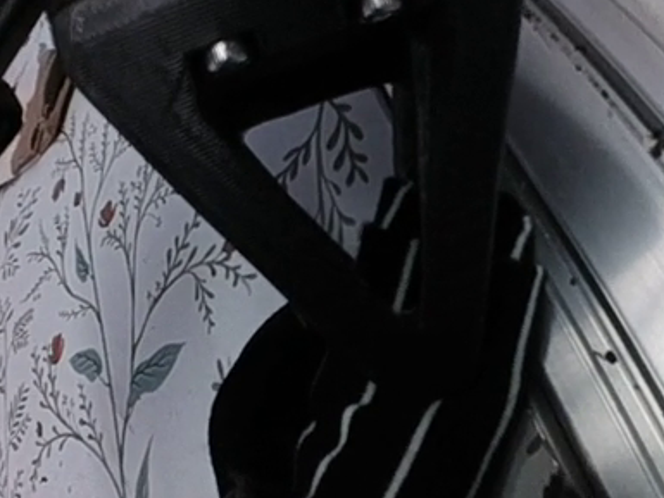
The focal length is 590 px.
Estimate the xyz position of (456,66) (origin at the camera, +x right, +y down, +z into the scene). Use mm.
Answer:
(17, -25, 76)

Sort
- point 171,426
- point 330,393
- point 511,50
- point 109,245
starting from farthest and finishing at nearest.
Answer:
point 109,245 → point 171,426 → point 330,393 → point 511,50

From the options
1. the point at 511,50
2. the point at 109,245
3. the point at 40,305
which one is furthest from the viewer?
the point at 40,305

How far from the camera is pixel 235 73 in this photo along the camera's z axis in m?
0.07

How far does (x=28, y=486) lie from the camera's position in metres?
0.20

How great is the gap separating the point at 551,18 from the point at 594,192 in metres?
0.05

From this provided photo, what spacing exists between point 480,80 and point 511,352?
0.05 metres

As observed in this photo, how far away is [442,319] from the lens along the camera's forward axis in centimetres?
9.1

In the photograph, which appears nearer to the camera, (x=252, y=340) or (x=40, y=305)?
(x=252, y=340)

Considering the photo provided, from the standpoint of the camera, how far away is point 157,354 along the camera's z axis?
173 mm

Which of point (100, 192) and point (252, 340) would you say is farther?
point (100, 192)

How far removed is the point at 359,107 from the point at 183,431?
10.2 cm

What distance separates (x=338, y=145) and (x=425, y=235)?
0.243ft

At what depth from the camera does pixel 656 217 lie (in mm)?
99

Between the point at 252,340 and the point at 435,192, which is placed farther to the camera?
the point at 252,340

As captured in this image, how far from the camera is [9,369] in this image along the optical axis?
23.6 cm

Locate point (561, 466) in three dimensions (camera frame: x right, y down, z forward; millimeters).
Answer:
(41, 40, 97)

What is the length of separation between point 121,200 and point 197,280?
6.5cm

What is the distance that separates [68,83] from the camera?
0.28 meters

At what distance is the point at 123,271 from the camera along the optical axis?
199 mm

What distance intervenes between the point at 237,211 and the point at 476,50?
0.04m

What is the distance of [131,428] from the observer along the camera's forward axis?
17.1 centimetres

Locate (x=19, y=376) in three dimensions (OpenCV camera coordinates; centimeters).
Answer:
(-13.5, 5.5, 22.8)
